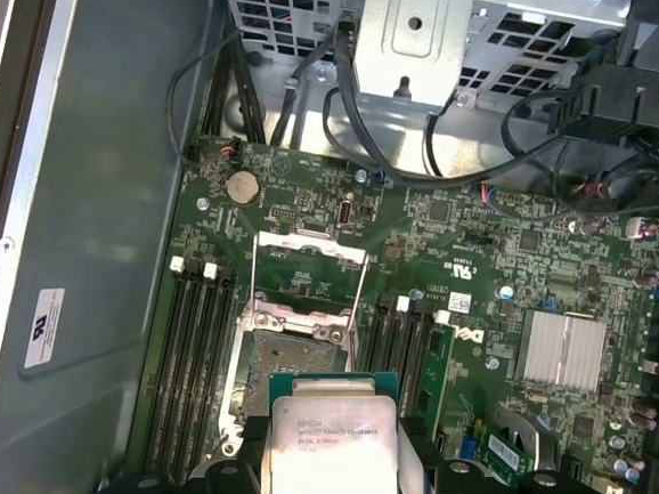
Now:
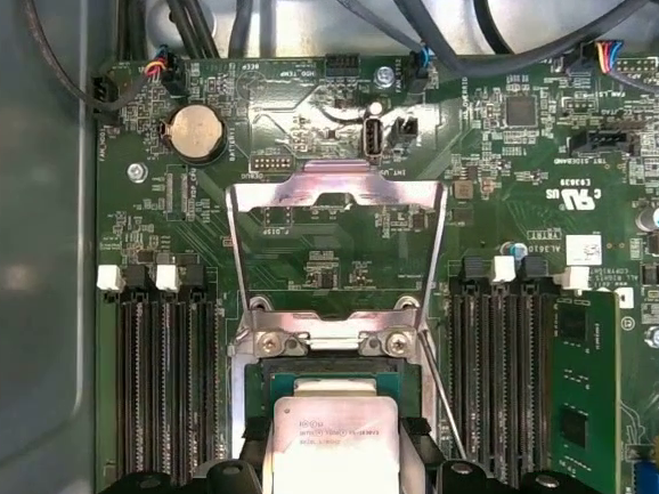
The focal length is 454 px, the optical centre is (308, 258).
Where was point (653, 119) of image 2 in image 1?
[516, 232]
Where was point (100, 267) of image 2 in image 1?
[173, 257]
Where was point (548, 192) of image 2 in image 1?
[445, 263]
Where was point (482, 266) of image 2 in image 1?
[391, 299]
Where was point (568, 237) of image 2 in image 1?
[452, 293]
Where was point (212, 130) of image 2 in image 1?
[252, 188]
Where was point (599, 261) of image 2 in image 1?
[467, 311]
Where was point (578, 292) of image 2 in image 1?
[440, 325]
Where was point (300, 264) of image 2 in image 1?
[288, 277]
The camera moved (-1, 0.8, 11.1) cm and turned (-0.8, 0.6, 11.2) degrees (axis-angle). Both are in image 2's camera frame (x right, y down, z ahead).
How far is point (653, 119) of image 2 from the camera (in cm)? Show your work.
Same point in image 1: (516, 232)
Lens distortion: small
Corrected for the turn = (516, 232) rotated by (0.8, -0.6, -11.2) degrees = (501, 186)
Disparity in x = 501 - 653 = -152 px
Pixels from centre = 501 - 308 = 193 px
Depth = (focal length * move right - pixels from centre * move ahead) / disparity = (454 * (-1) - 193 * 11.1) / (-152) = (-454 - 2142.3) / (-152) = -2596.3 / (-152) = 17.1 cm
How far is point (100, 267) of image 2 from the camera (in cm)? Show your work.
Same point in image 1: (173, 257)
Lens distortion: small
Corrected for the turn = (173, 257) rotated by (0.8, -0.6, -11.2) degrees = (170, 277)
Disparity in x = 170 - 100 = 70 px
Pixels from centre = 170 - 308 = -138 px
Depth = (focal length * move right - pixels from centre * move ahead) / disparity = (454 * (-1) - (-138) * 11.1) / 70 = (-454 - (-1531.8)) / 70 = 1077.8 / 70 = 15.4 cm
